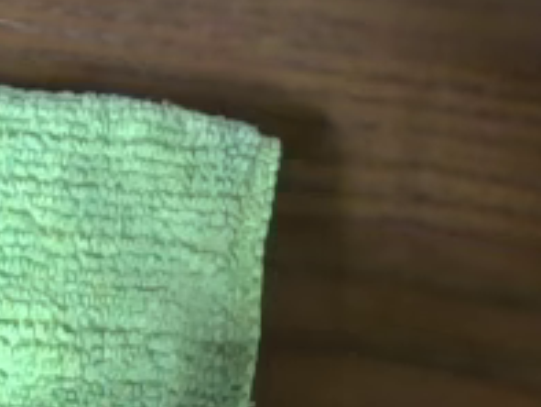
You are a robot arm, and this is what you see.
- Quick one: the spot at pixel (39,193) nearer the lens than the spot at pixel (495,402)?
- yes
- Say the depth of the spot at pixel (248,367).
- Around 136 mm.
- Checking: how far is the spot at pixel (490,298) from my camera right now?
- Looks like 173 mm.
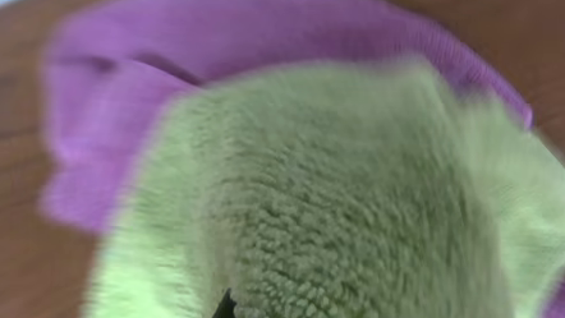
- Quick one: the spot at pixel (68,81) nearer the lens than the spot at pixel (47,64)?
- yes
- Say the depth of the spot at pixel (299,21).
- Around 225 mm.
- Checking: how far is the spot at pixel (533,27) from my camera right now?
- Looks like 270 mm.
